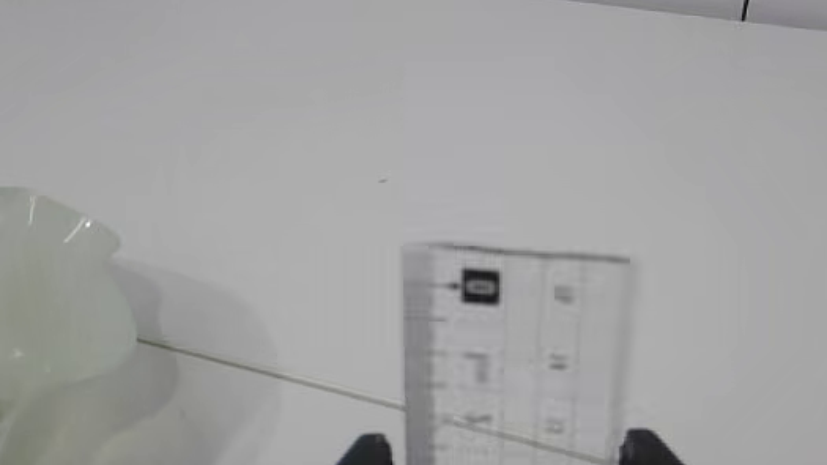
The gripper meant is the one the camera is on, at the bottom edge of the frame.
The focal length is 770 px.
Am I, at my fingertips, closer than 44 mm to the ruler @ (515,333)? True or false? true
